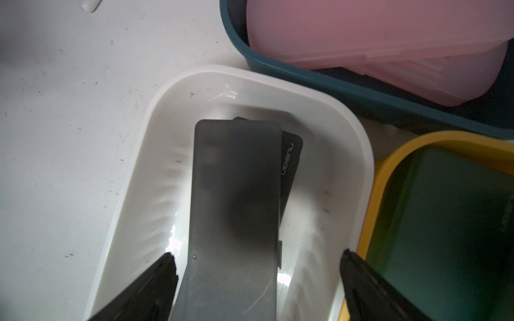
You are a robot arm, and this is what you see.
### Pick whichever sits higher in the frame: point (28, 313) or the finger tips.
the finger tips

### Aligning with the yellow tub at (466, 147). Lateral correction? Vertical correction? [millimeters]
136 right / 41 up

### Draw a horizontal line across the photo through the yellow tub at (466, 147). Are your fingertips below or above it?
below

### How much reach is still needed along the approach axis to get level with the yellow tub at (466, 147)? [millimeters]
47

